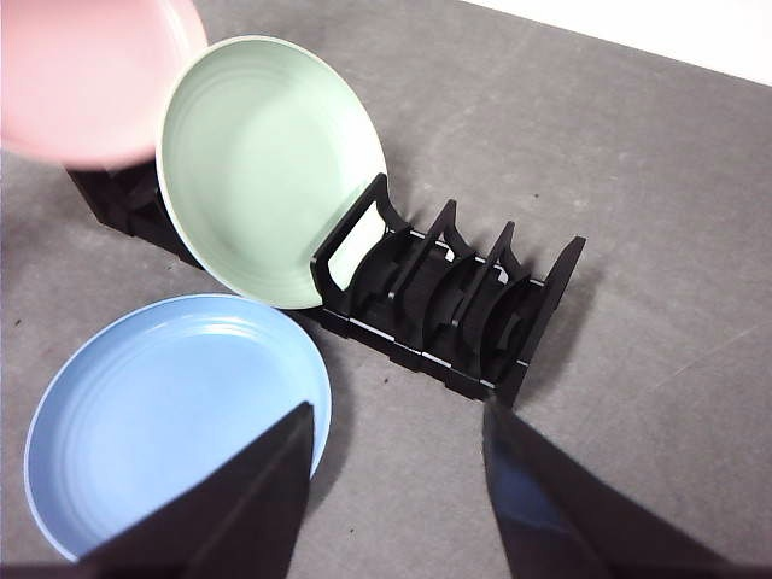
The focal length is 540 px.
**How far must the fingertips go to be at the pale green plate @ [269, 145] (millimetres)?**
350mm

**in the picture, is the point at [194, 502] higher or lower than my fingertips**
lower

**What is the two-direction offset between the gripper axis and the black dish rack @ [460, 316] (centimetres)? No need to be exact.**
right by 4cm, down by 7cm

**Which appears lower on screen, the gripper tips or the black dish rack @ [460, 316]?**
the gripper tips

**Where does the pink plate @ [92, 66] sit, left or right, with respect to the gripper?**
left

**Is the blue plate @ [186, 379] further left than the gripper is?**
yes

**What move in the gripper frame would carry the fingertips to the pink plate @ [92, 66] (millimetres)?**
left by 242mm, up by 79mm, forward by 366mm

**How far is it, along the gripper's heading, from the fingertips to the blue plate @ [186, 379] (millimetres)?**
246mm

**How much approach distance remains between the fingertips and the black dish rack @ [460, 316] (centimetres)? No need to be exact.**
22cm

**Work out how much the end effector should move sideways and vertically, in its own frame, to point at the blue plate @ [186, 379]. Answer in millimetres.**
left by 154mm, down by 136mm

